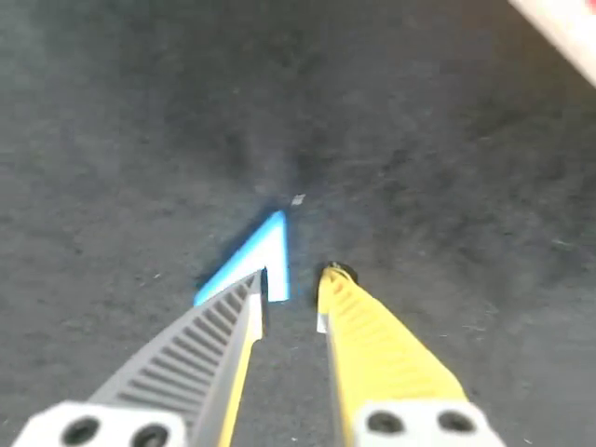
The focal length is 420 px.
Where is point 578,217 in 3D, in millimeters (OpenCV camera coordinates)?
(112, 0, 163)

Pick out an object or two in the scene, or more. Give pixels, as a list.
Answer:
- light blue triangle [252,262]

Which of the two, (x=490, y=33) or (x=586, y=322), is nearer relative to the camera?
(x=490, y=33)

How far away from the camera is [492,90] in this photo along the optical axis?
0.138 metres

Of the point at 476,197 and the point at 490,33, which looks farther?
the point at 476,197

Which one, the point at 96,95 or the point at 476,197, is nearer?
the point at 96,95

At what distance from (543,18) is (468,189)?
57 mm

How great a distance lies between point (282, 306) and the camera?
16.9 centimetres

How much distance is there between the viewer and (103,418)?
0.071 meters

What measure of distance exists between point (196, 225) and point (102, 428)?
0.281 feet

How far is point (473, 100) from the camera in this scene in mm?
138

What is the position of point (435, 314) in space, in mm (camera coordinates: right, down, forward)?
(62, 40, 178)

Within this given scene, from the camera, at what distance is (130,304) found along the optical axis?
0.529 ft

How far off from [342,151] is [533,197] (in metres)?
0.076

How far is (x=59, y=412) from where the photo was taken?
7.2 cm

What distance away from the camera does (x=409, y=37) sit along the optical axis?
5.03 inches

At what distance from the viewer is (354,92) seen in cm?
13.3

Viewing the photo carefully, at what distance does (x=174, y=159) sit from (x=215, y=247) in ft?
0.115
